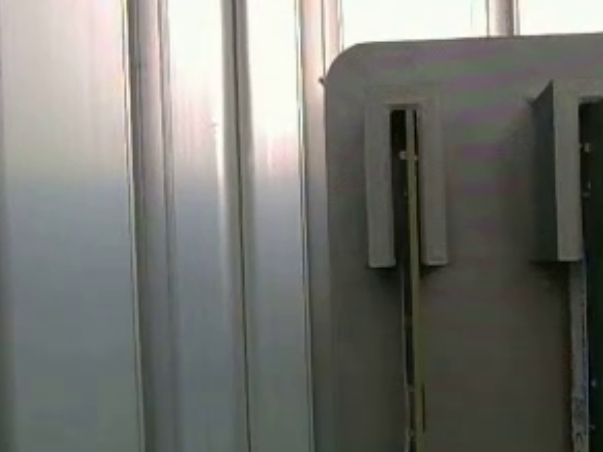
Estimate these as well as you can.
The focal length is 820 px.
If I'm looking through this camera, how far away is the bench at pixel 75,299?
~194 mm

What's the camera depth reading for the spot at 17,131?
~198 mm

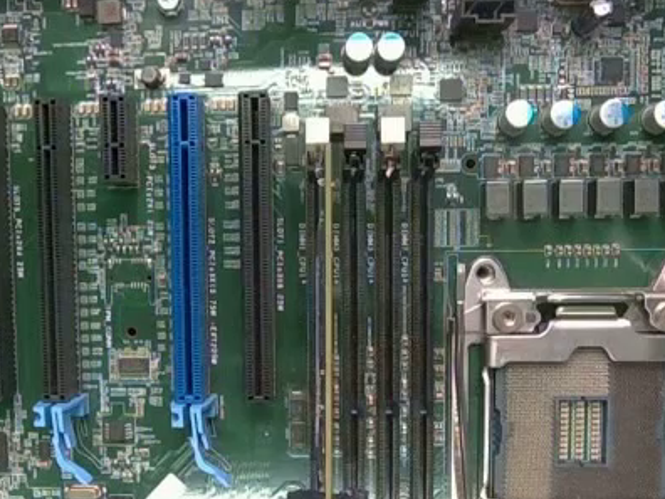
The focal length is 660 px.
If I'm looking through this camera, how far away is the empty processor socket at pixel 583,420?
~197 mm

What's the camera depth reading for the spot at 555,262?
~200 mm

